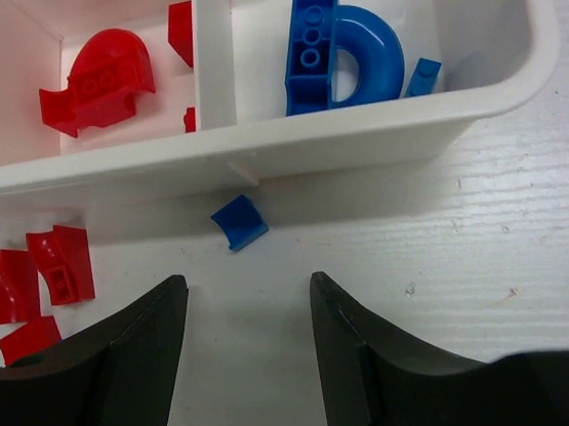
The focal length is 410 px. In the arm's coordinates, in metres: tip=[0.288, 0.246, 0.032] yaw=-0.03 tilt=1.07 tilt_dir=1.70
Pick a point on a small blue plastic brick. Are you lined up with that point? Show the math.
Small blue plastic brick: pixel (238, 219)
Going straight down, the gripper lands at: (257, 283)
Offset right in the image: about -0.005 m
Offset up in the image: about 0.025 m
Image right, in the arm's axes = (cos(yaw), sin(yaw)) = (cos(-0.03), sin(-0.03)) = (1.000, -0.030)
Image up, in the arm's axes = (-sin(yaw), cos(yaw)) = (0.030, 1.000)
Move = offset right * image right + offset up * image up = -0.005 * (1.000, -0.030) + 0.025 * (0.030, 1.000) = (-0.004, 0.025) m
Target = tip + move = (0.288, 0.246) + (-0.004, 0.025) = (0.284, 0.271) m
Distance to move = sqrt((-0.004)^2 + 0.025^2) = 0.025 m
Lined up (within 0.02 m)? 0.025 >= 0.02, so no
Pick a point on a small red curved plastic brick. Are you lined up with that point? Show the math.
Small red curved plastic brick: pixel (111, 69)
Going straight down, the gripper lands at: (257, 283)
Offset right in the image: about -0.051 m
Offset up in the image: about 0.086 m
Image right, in the arm's axes = (cos(yaw), sin(yaw)) = (cos(-0.03), sin(-0.03)) = (1.000, -0.030)
Image up, in the arm's axes = (-sin(yaw), cos(yaw)) = (0.030, 1.000)
Move = offset right * image right + offset up * image up = -0.051 * (1.000, -0.030) + 0.086 * (0.030, 1.000) = (-0.048, 0.088) m
Target = tip + move = (0.288, 0.246) + (-0.048, 0.088) = (0.240, 0.334) m
Distance to move = sqrt((-0.048)^2 + 0.088^2) = 0.100 m
Lined up (within 0.02 m)? 0.100 >= 0.02, so no
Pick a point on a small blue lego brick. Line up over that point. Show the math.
Small blue lego brick: pixel (422, 81)
Going straight down, the gripper lands at: (257, 283)
Offset right in the image: about 0.065 m
Offset up in the image: about 0.066 m
Image right, in the arm's axes = (cos(yaw), sin(yaw)) = (cos(-0.03), sin(-0.03)) = (1.000, -0.030)
Image up, in the arm's axes = (-sin(yaw), cos(yaw)) = (0.030, 1.000)
Move = offset right * image right + offset up * image up = 0.065 * (1.000, -0.030) + 0.066 * (0.030, 1.000) = (0.067, 0.064) m
Target = tip + move = (0.288, 0.246) + (0.067, 0.064) = (0.355, 0.310) m
Distance to move = sqrt(0.067^2 + 0.064^2) = 0.093 m
Lined up to begin with (within 0.02 m)? 0.093 >= 0.02, so no
